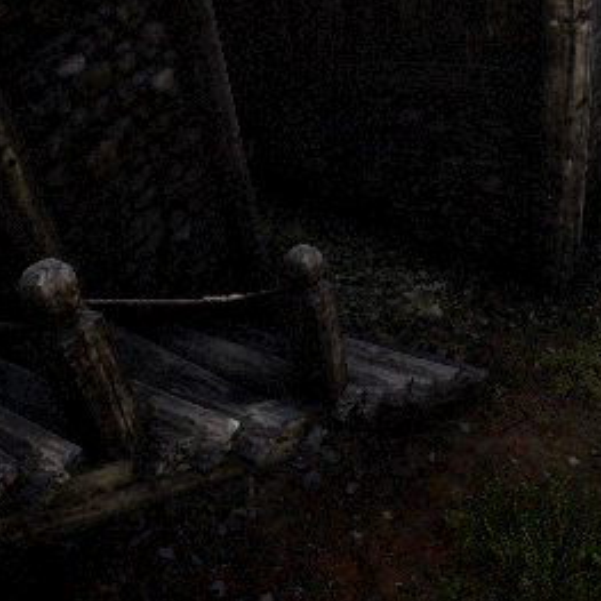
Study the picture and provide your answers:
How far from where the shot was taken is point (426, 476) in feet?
24.8

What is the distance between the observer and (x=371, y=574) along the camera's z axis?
6765mm

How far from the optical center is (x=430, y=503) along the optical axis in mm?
7324

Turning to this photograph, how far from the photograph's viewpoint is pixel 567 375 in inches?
325

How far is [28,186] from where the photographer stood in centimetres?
523

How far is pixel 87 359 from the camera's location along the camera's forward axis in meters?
3.43

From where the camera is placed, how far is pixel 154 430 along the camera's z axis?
3.99m

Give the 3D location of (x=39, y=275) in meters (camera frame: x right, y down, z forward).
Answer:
(-1.21, -0.11, 3.19)

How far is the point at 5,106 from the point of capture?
16.3 feet

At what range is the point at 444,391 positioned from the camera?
24.6 feet
